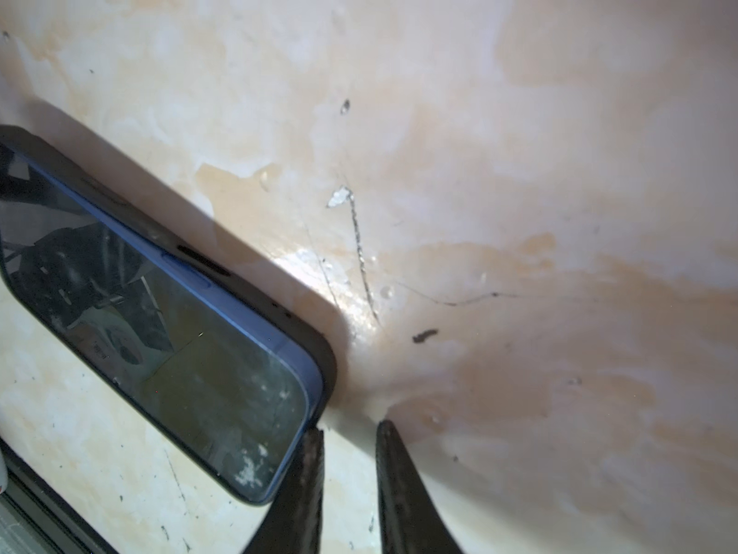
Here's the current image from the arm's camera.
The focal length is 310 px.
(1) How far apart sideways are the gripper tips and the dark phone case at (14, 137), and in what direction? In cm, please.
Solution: Left: 11.3 cm
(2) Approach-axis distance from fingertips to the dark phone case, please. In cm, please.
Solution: 5.3 cm
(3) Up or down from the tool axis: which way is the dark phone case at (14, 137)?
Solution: Up
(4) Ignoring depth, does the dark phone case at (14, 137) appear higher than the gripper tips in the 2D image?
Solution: Yes
